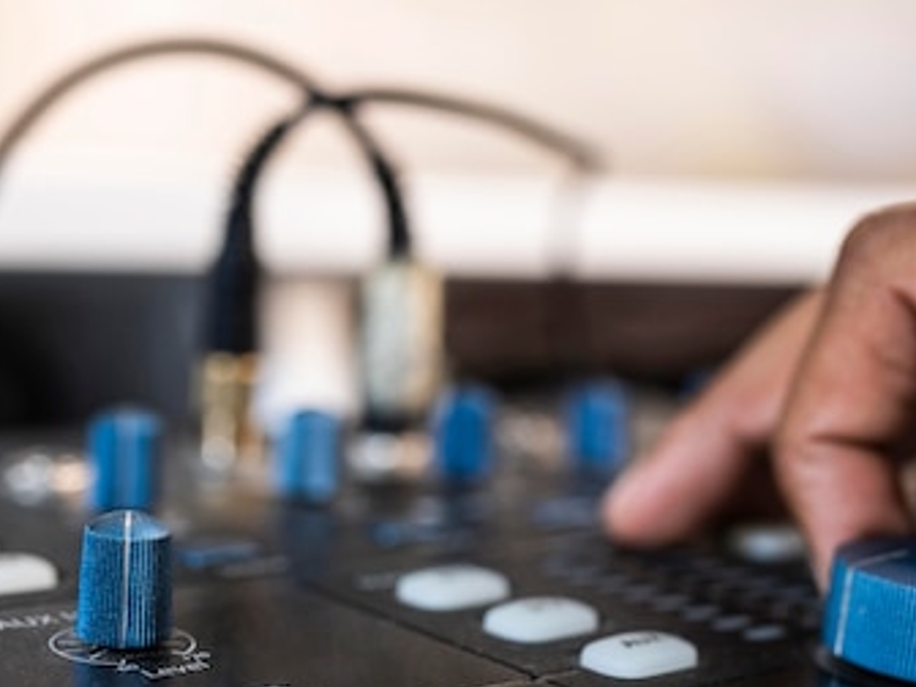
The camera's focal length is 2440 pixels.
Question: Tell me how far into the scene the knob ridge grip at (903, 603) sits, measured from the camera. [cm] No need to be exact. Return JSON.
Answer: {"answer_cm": 33}

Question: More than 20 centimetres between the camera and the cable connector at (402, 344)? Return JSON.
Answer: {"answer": true}

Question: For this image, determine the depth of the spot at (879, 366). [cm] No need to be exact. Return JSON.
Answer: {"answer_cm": 39}

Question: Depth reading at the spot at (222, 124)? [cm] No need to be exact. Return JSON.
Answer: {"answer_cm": 57}

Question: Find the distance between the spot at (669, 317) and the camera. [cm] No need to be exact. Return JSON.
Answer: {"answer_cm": 61}

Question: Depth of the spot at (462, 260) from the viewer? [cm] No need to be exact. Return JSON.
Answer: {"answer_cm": 58}

